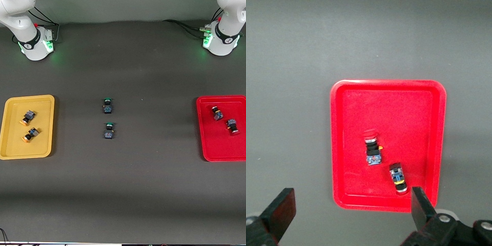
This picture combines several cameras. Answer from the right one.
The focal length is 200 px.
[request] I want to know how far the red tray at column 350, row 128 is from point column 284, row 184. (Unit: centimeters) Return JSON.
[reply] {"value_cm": 25.0}
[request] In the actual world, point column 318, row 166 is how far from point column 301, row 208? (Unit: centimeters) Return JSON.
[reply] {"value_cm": 14.2}
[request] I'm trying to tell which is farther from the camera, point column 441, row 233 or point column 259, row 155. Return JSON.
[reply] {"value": "point column 259, row 155"}
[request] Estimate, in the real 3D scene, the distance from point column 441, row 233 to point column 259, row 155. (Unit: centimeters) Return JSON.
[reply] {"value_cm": 55.6}
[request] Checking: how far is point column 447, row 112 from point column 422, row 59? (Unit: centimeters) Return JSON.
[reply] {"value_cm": 13.8}
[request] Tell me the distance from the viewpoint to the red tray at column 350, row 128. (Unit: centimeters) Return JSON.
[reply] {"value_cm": 50.4}
